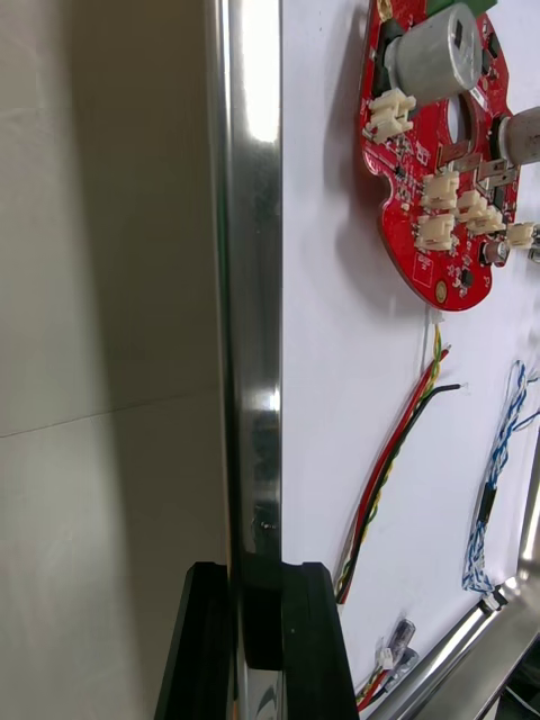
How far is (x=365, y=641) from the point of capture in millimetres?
228

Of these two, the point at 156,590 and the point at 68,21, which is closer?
the point at 68,21

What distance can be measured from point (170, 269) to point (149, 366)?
26 millimetres

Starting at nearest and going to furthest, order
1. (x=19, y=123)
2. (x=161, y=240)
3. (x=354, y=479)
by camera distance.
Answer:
(x=19, y=123) < (x=161, y=240) < (x=354, y=479)

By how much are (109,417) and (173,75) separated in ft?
0.28

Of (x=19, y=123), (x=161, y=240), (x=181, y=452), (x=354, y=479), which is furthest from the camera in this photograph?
(x=354, y=479)

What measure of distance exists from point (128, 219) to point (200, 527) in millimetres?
96

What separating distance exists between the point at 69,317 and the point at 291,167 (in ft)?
0.25

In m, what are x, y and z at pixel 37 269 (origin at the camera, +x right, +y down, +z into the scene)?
(-0.049, -0.020, 0.097)

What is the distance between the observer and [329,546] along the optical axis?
0.616 feet

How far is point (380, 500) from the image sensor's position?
203mm

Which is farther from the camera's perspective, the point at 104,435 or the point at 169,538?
the point at 169,538

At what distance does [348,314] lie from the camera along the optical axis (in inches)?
6.34

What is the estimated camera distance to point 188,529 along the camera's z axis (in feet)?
0.46

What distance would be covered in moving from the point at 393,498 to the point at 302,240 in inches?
5.28

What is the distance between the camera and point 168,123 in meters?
0.10

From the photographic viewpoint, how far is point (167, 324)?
11.7cm

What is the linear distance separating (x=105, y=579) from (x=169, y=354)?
0.07 m

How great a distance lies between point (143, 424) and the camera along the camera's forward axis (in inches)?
4.78

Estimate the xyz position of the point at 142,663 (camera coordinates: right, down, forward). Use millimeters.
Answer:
(-39, 100, 145)

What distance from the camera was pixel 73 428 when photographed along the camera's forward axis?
11.1 centimetres

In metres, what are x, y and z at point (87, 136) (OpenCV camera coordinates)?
(-0.037, -0.048, 0.095)

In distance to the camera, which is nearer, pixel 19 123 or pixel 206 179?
pixel 19 123
